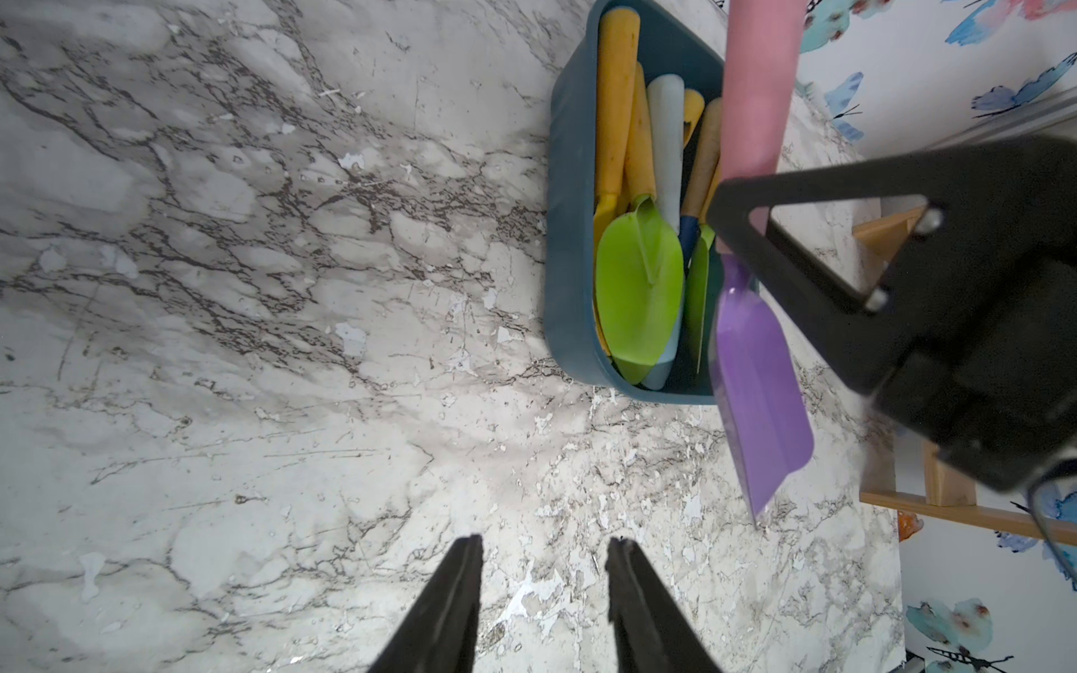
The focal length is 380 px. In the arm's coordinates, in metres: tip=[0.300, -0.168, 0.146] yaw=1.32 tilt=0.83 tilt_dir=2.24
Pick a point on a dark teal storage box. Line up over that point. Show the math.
Dark teal storage box: at (671, 50)
Spot straight below the gripper: (408, 477)
Error right in the image ≈ 0.155 m
Error up in the image ≈ 0.275 m
Image right, in the arm's axes = (cos(yaw), sin(yaw)) = (cos(1.32), sin(1.32)) = (0.248, 0.969)
Image up, in the arm's axes = (-sin(yaw), cos(yaw)) = (-0.969, 0.248)
Move = error right · image right + error up · image up = 0.155 · (0.248, 0.969) + 0.275 · (-0.969, 0.248) = (-0.228, 0.218) m
Goal = tip + move = (0.300, -0.168) + (-0.228, 0.218) = (0.072, 0.050) m
Length of the move = √((-0.228)² + 0.218²) = 0.315 m
Lined up before the move (within 0.02 m)? 0.315 ≥ 0.02, so no
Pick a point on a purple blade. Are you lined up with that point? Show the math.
Purple blade: at (753, 377)
Spot straight below the gripper: (408, 477)
Error right in the image ≈ 0.093 m
Error up in the image ≈ 0.045 m
Image right, in the arm's axes = (cos(yaw), sin(yaw)) = (cos(1.32), sin(1.32)) = (0.248, 0.969)
Image up, in the arm's axes = (-sin(yaw), cos(yaw)) = (-0.969, 0.248)
Move = error right · image right + error up · image up = 0.093 · (0.248, 0.969) + 0.045 · (-0.969, 0.248) = (-0.021, 0.101) m
Goal = tip + move = (0.300, -0.168) + (-0.021, 0.101) = (0.279, -0.067) m
Length of the move = √((-0.021)² + 0.101²) = 0.103 m
Lined up (within 0.02 m)? 0.103 ≥ 0.02, so no
